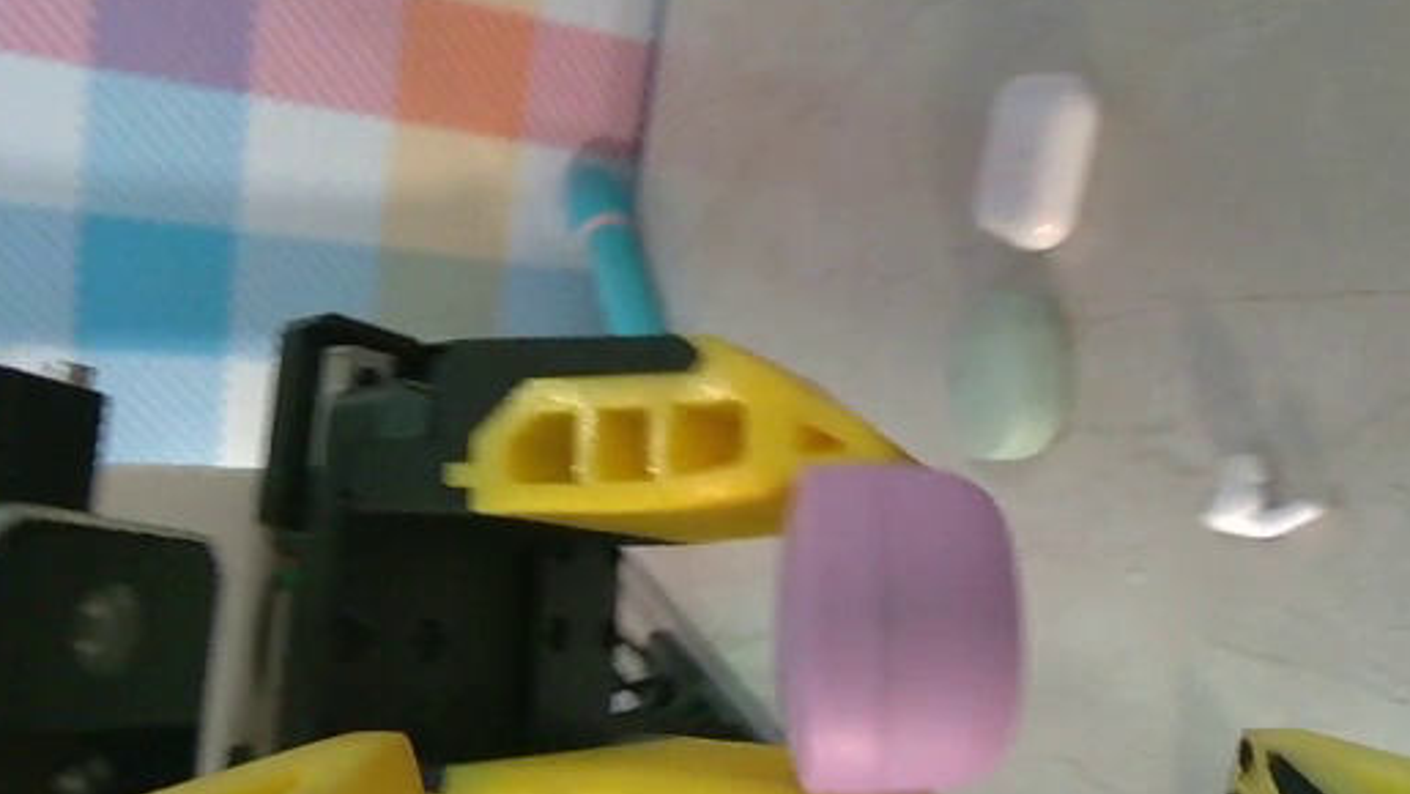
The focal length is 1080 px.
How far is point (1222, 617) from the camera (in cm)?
30.7
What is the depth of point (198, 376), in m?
0.709
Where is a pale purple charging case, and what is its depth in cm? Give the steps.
Location: (902, 658)
Edges: (778, 632), (1019, 632)
Size in the image = 1019 − 778 = 241 px
Real size ≈ 2.8 cm
Distance = focal length × real size / size in the image = 1080 × 2.8 / 241 = 12.5 cm
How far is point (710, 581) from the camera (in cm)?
61.2
